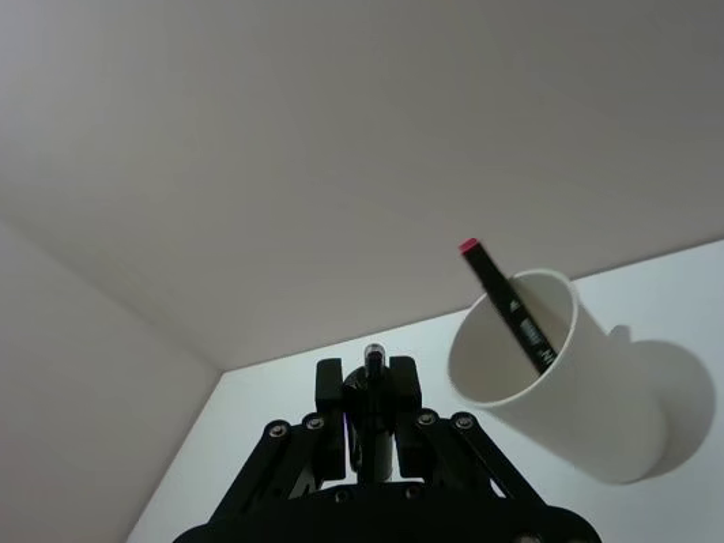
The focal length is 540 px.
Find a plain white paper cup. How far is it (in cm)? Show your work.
Location: (591, 410)
Edges: (532, 439), (598, 325)
Span in pixels = sqrt((598 - 532)^2 + (439 - 325)^2) = 132 px
Actual span: about 7.4 cm
Distance = focal length * actual span / span in pixels = 540 * 7.4 / 132 = 30.3 cm
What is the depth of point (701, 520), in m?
0.29
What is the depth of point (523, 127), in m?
0.37
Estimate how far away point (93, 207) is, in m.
0.68
